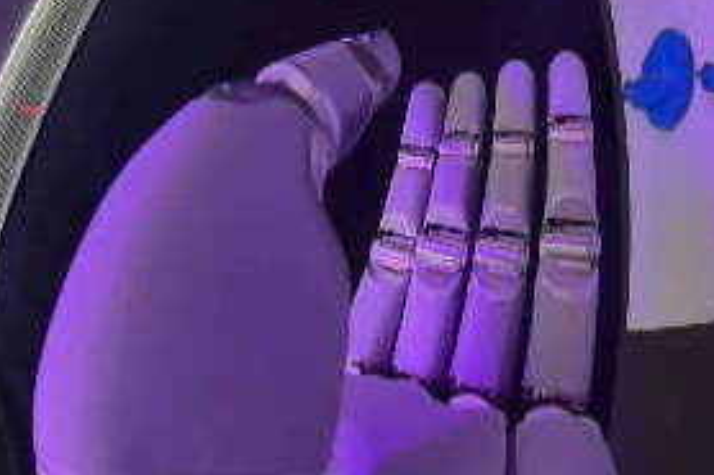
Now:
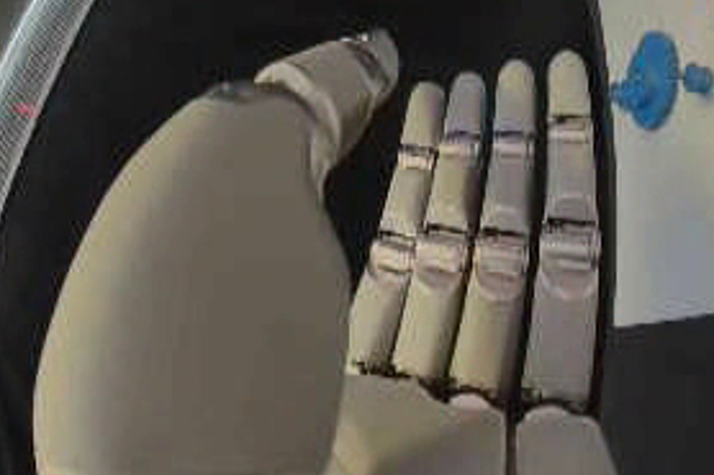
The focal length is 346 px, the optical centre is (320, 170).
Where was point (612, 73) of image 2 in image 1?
[625, 71]
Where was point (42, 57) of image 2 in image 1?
[45, 59]
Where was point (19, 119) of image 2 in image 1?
[23, 120]
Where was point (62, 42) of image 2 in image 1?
[66, 44]
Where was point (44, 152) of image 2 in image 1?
[48, 154]
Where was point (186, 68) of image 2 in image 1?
[189, 69]
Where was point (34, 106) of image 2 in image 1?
[39, 107]
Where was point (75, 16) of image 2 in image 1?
[78, 18]
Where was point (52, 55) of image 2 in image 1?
[55, 57]
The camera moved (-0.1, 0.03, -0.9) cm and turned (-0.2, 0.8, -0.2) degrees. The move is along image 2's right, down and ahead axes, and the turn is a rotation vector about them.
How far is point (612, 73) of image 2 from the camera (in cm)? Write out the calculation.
Match in image 1: (625, 71)
Lens distortion: too large to triangulate
Estimated depth ~ 24.3 cm
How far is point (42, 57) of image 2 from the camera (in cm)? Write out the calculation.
Match in image 1: (45, 59)
Lens distortion: too large to triangulate
Estimated depth ~ 117.2 cm
